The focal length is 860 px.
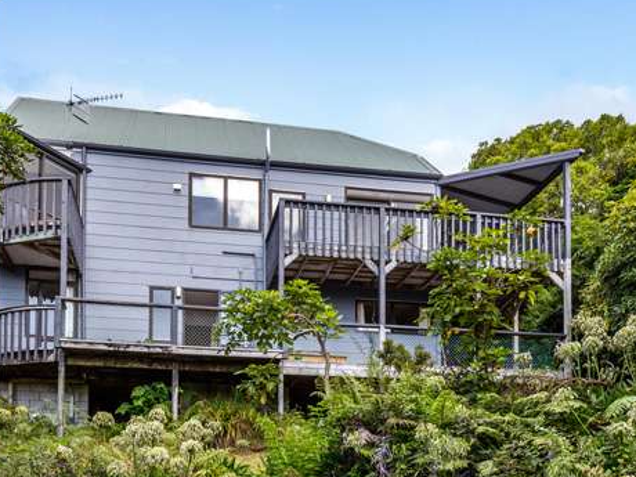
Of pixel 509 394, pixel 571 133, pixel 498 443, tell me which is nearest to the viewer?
pixel 498 443

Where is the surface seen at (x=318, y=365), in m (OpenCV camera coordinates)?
(0.01, 2.25, 15.13)

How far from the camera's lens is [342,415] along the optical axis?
28.1 feet

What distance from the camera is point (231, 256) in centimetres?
1766

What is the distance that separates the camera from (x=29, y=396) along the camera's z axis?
1528cm

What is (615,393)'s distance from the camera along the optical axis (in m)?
8.30

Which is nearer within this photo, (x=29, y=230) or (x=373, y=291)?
(x=29, y=230)

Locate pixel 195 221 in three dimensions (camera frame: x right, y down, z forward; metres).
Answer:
(-2.51, -0.34, 17.68)

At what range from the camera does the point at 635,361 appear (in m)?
10.7

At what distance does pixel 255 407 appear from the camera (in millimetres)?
14132

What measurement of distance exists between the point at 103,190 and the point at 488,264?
8.32m

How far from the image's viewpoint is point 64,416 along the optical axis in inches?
514

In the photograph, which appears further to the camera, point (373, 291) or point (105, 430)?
point (373, 291)

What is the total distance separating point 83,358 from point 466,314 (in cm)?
662

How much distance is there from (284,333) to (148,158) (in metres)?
7.01

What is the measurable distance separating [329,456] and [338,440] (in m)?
0.18

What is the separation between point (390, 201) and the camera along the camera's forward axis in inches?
733

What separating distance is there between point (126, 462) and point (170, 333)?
26.0 ft

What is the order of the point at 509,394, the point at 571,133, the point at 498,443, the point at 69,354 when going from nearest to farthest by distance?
the point at 498,443 → the point at 509,394 → the point at 69,354 → the point at 571,133

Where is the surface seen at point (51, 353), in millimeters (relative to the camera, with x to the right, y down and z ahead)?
(-4430, 1912, 14264)

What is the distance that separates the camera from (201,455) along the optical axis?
824 cm

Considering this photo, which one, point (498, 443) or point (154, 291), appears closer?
point (498, 443)

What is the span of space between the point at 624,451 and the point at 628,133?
2784cm
